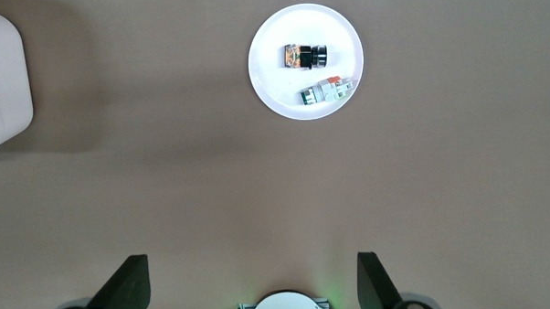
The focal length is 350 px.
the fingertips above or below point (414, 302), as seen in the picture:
above
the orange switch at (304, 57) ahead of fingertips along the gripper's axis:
15.5 inches
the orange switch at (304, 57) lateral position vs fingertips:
right: 2.3 inches
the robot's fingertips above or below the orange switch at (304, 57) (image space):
below
